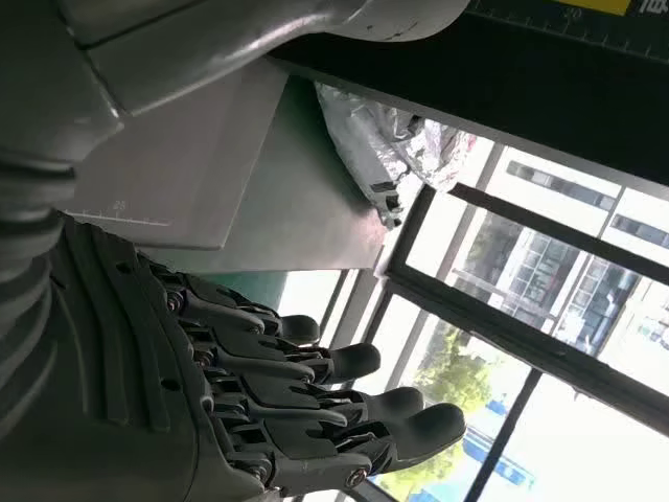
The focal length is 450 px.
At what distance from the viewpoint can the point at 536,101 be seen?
221 mm

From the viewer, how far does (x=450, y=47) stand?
24.1 centimetres

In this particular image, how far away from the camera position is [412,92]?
0.253m

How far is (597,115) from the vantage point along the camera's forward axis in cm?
20.8

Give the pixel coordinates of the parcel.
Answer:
(385,146)

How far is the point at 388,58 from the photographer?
259 millimetres

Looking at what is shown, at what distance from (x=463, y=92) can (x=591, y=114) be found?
0.213ft

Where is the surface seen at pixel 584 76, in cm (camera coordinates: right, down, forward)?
(12.2, -8.5, 21.1)

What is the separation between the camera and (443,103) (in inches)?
9.63

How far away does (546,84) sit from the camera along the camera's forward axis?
0.219m

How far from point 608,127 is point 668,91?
0.092 feet

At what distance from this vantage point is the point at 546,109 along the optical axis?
0.718 feet

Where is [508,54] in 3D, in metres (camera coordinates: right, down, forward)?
(0.090, -0.101, 0.227)
